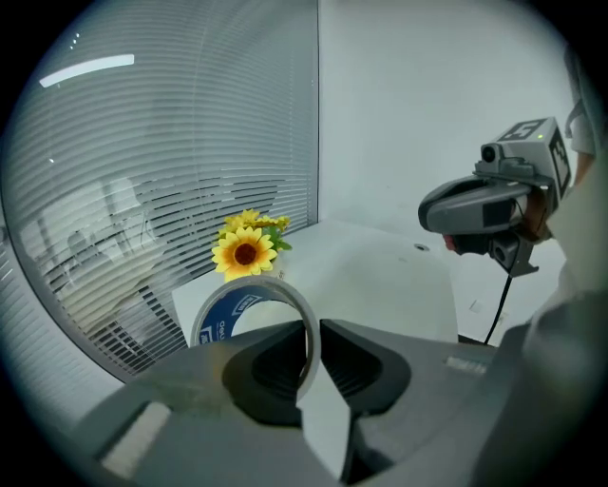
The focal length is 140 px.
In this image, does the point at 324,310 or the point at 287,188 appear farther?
the point at 287,188

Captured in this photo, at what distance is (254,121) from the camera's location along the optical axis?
14.28 inches

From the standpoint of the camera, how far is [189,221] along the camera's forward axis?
12.83 inches

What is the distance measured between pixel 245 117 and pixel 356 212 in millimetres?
618

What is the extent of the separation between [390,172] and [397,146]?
123 millimetres

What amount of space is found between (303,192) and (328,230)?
0.729ft

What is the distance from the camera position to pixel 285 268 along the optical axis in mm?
379

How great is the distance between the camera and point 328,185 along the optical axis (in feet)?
2.37

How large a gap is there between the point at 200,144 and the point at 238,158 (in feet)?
0.40

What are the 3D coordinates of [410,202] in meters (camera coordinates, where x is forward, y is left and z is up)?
(0.547, -0.469, 0.187)

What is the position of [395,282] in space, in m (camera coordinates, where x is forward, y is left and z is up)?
(0.327, -0.229, -0.098)

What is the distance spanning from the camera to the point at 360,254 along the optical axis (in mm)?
451

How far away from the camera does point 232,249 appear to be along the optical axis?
20.9 centimetres

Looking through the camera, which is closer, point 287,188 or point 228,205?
point 228,205

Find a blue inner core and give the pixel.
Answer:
[221, 319]

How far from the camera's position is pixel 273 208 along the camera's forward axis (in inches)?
21.81

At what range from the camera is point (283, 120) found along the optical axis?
44.2cm

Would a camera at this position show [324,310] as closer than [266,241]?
No
